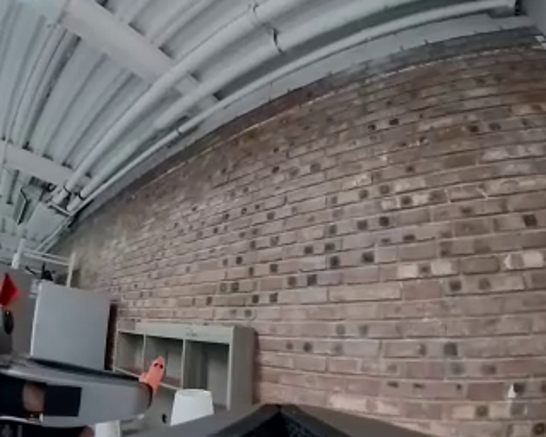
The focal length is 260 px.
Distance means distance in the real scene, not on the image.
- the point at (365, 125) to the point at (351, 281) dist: 64 cm
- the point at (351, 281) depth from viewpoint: 80 cm
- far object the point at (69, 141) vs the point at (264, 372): the point at (69, 141)
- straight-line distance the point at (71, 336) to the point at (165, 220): 97 cm
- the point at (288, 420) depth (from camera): 8 cm
